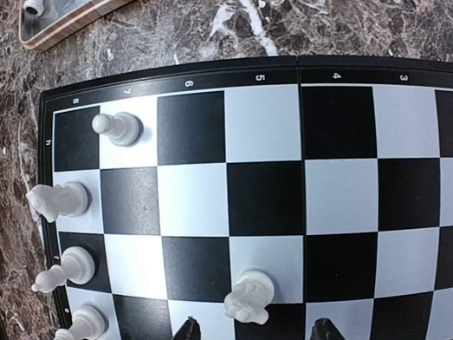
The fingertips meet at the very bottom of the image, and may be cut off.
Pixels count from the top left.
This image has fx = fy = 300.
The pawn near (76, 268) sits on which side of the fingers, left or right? left
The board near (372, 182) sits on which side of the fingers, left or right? right
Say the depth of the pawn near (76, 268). 12.2cm
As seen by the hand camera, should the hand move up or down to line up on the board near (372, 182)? up
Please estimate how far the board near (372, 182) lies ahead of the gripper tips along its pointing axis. 4.6cm
